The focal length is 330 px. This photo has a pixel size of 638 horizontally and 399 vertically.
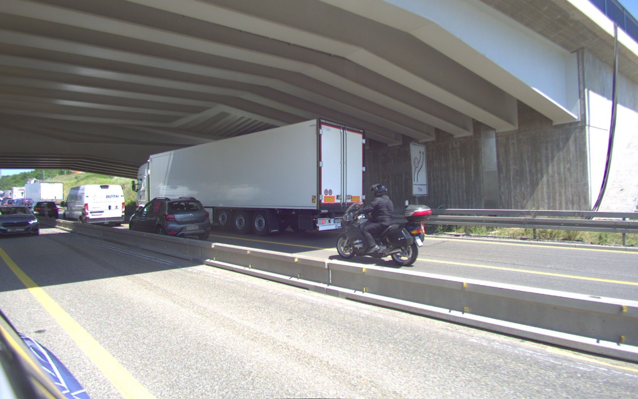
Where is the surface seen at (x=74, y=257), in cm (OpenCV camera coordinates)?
(-652, 157, 902)

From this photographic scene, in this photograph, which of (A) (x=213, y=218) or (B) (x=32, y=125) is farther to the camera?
(B) (x=32, y=125)

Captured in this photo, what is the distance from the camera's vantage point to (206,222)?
11354 mm

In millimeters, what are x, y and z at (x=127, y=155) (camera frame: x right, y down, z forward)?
(-17977, -4055, 31911)

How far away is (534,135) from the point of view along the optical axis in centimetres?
1434

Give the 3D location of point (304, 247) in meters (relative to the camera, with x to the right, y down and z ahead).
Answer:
(-0.28, 1.43, 10.04)

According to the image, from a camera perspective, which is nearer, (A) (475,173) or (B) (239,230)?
(B) (239,230)

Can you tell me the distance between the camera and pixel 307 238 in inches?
478

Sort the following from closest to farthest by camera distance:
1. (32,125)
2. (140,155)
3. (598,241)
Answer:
(598,241) < (32,125) < (140,155)

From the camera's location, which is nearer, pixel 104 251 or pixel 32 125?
pixel 104 251

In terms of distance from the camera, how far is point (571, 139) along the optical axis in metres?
13.5

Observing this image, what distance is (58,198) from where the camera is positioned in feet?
152

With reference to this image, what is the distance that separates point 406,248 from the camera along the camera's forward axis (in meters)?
6.68

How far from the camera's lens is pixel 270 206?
12.3 metres

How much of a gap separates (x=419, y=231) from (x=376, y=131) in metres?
6.16

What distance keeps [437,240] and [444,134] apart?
12029mm

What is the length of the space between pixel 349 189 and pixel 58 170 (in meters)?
38.2

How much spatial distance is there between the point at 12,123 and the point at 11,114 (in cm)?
462

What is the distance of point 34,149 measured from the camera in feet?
92.2

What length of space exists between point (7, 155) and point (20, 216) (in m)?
16.2

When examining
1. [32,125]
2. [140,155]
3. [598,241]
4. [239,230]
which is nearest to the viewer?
[598,241]

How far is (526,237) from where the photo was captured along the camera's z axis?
10426mm

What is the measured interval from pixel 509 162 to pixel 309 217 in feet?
31.0
